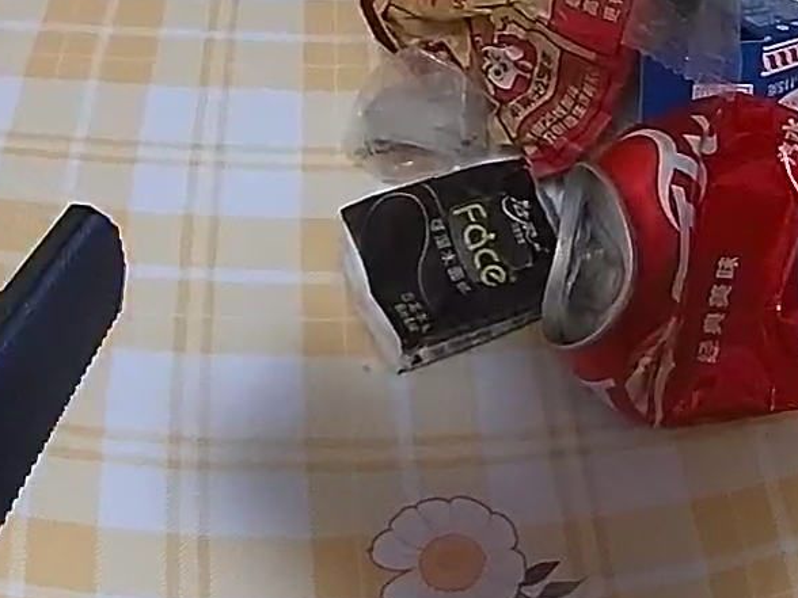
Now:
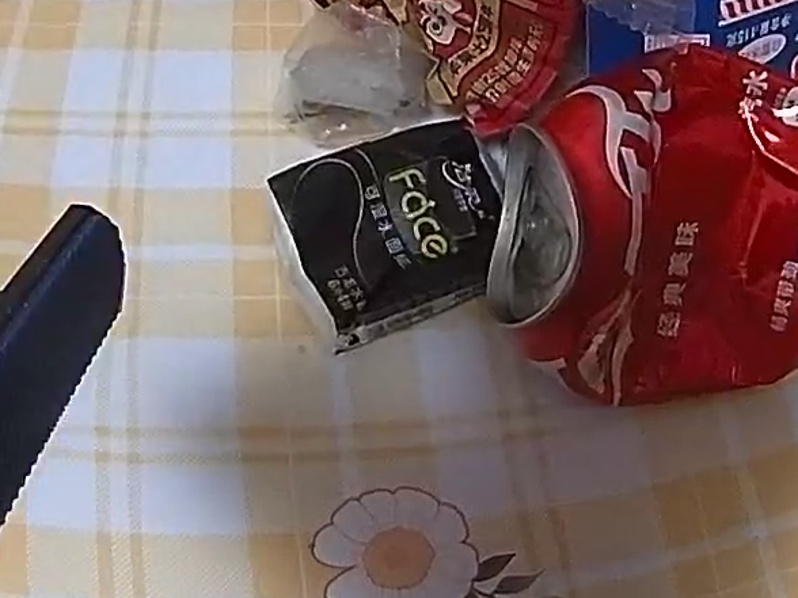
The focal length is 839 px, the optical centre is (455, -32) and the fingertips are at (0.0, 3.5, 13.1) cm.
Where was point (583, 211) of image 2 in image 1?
[637, 243]
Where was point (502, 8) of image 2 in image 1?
[562, 57]
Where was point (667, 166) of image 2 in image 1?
[711, 204]
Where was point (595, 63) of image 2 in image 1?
[648, 108]
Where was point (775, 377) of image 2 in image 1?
out of view
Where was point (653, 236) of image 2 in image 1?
[697, 268]
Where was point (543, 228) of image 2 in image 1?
[598, 258]
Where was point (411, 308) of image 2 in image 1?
[472, 331]
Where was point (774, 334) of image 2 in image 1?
out of view
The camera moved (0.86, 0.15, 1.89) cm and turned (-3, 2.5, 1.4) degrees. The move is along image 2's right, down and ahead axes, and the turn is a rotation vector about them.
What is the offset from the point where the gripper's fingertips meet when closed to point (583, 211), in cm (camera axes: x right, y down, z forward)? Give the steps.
In image 1: (637, 243)
Lens distortion: too large to triangulate
Depth: about 17.5 cm
Right of the camera: about 2.8 cm
Down from the camera: about 5.3 cm
From the fingertips = (right, down, depth) - fingertips = (2.8, 5.3, 17.5) - (0.0, 3.5, 13.1) = (2.8, 1.8, 4.4) cm
Between the fingers? no
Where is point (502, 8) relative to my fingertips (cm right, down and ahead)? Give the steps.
In image 1: (562, 57)
Lens distortion: small
With the camera's turn undone = (562, 57) rotated by (3, -2.5, -1.4) degrees = (526, 10)
Shift in x = 526 - 502 = 24 px
Pixels from centre = 526 - 455 = 71 px
Depth = (focal length * move right - pixels from centre * move ahead) / shift = (839 * 0.86 - 71 * 1.89) / 24 = (721.54 - 134.19) / 24 = 587.35 / 24 = 24.5 cm
Right of the camera = (x - centre x) * depth / focal length = (502 - 455) * 24.5 / 839 = 1.4 cm
Down from the camera = (y - centre y) * depth / focal length = (8 - (-32)) * 24.5 / 839 = 1.2 cm
From the fingertips = (right, down, depth) - fingertips = (1.4, 1.2, 24.5) - (0.0, 3.5, 13.1) = (1.4, -2.3, 11.4) cm
Between the fingers? no
